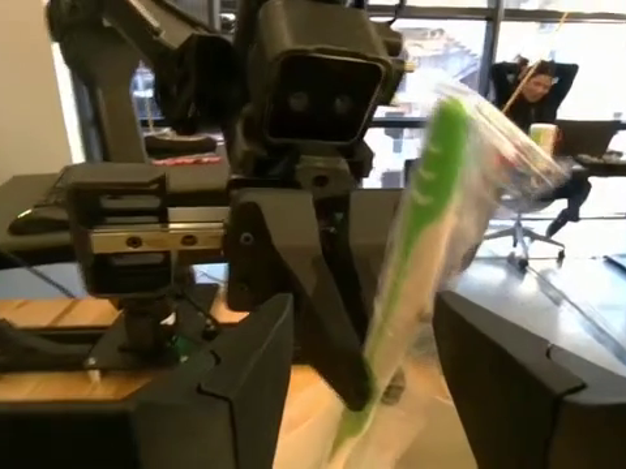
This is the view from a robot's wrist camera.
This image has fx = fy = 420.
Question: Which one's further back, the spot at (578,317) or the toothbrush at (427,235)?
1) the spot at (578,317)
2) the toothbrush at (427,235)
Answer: 1

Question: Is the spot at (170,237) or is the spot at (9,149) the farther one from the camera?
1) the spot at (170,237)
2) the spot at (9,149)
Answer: 2

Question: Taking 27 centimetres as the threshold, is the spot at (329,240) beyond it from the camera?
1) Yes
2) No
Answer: 2

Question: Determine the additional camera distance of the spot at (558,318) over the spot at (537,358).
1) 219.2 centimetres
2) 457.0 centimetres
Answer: 1

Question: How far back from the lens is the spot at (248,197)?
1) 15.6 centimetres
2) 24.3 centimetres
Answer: 1

